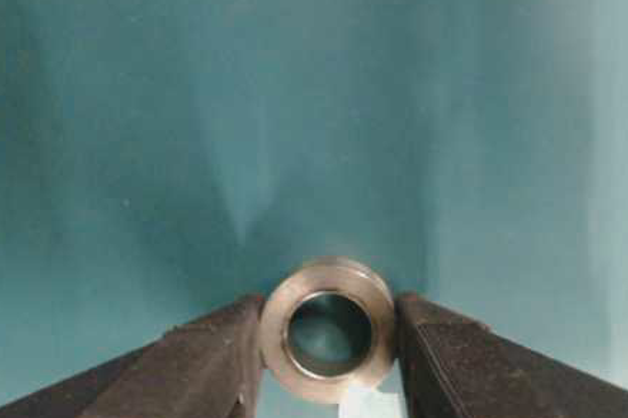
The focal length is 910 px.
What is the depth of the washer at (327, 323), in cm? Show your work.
Actual size ≈ 2.6 cm
Endpoints: (327, 257), (327, 403)
Size in the image = 403 − 257 = 146 px
Depth = focal length × actual size ÷ size in the image = 910 × 2.6 ÷ 146 = 16.2 cm
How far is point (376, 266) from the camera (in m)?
0.15
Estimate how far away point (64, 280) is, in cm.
15.4
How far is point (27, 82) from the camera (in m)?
0.15
